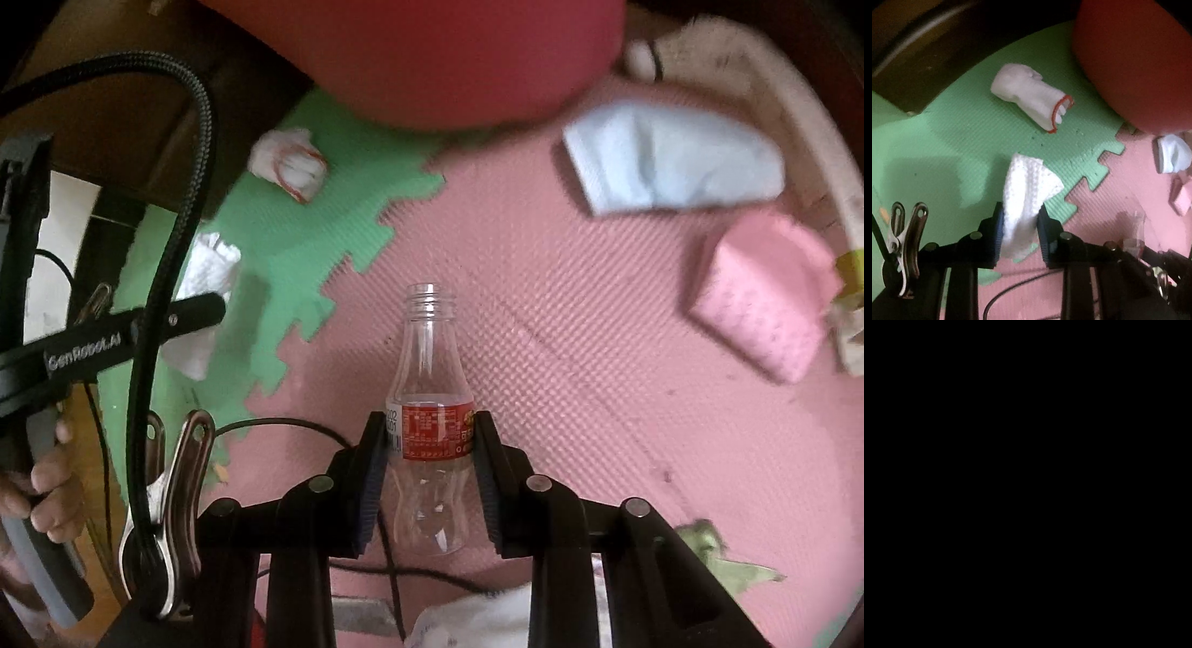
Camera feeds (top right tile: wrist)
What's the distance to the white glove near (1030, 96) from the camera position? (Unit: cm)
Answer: 11.6
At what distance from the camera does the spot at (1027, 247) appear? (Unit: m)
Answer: 0.114
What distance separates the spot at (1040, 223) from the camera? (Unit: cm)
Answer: 10.1
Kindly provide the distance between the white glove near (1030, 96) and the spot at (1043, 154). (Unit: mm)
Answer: 54
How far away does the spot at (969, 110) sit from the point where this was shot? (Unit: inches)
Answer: 5.4
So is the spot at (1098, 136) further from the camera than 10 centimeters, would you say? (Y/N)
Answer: Y
